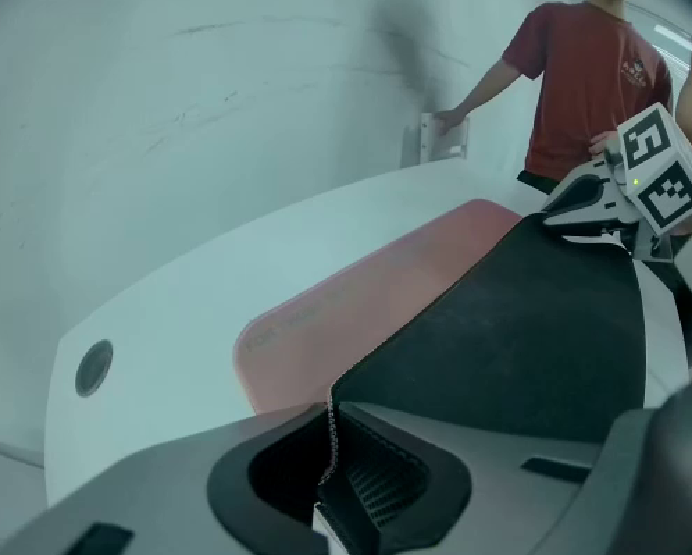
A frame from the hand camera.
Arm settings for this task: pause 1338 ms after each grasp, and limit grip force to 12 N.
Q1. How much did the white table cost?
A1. I can't tell the table's price from the photo.

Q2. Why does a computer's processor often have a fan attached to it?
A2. The fan carries heat away so the processor doesn't overheat.

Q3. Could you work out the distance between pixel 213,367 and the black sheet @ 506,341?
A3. Around 22.8 cm.

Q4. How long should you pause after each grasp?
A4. 1338 ms

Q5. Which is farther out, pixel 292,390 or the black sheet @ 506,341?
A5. The black sheet @ 506,341 is the farther one.

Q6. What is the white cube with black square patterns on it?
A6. A fiducial marker cube

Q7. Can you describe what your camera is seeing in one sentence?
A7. Two grippers hold a dark, flexible sheet partly folded back over a pinkish mat on a white table, while a person in a red shirt stands nearby.

